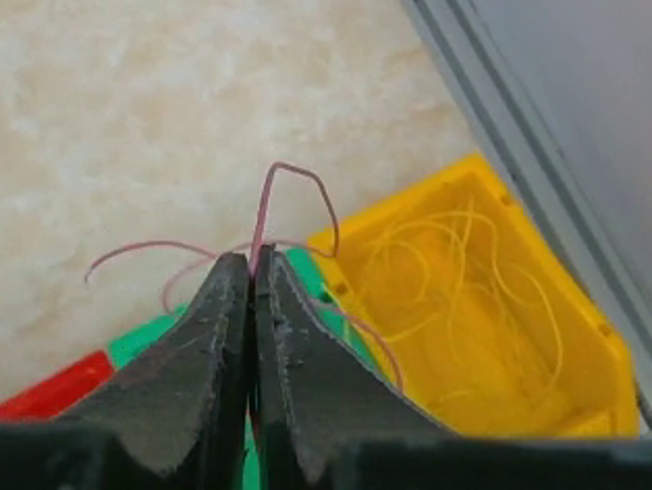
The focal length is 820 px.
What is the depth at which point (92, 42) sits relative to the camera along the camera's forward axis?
23.16 inches

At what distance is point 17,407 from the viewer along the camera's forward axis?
42.2cm

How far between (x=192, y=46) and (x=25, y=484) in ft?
1.929

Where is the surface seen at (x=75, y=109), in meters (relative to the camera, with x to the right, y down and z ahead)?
(-0.180, -0.097, 0.568)

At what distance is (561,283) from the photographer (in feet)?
1.515

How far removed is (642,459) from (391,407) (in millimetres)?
50

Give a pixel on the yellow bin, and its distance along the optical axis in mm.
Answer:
[493,316], 528 mm

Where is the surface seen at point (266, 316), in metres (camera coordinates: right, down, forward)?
(-0.008, 0.009, 0.112)

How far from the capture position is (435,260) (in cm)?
53.3

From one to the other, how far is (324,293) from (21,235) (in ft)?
0.725

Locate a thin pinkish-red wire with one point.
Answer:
(285, 194)

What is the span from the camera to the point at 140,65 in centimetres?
58.4

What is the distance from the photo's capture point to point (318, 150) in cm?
56.9

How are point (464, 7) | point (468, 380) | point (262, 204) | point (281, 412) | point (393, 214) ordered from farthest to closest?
1. point (464, 7)
2. point (262, 204)
3. point (468, 380)
4. point (393, 214)
5. point (281, 412)

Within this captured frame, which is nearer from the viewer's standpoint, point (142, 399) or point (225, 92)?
point (142, 399)

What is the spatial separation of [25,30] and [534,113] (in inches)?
15.47

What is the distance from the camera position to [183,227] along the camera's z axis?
21.41 inches

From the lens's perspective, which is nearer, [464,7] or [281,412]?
[281,412]

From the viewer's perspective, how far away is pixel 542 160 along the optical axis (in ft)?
2.029
